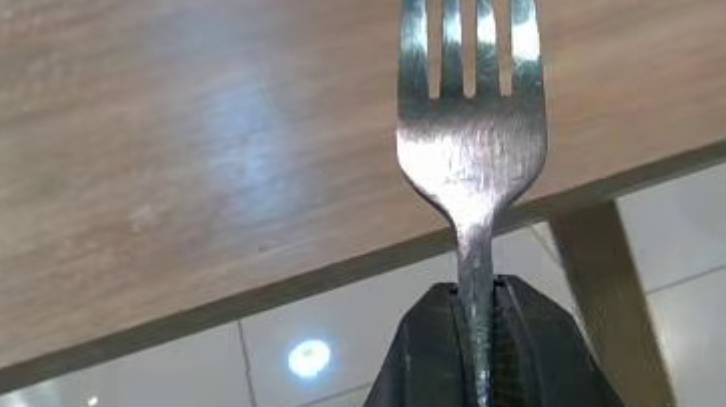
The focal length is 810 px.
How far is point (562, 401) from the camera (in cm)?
7.9
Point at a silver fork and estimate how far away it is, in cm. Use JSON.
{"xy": [472, 151], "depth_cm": 12.2}
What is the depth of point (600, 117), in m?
0.37
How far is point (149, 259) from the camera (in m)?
0.34
